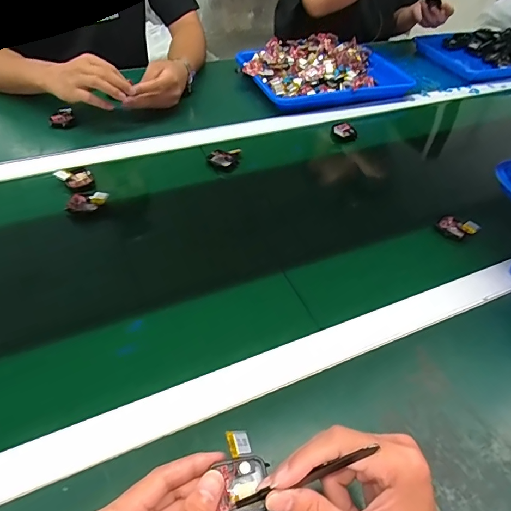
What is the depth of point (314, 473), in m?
0.26
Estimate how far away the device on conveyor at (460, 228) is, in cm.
58.2
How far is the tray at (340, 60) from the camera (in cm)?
87.3
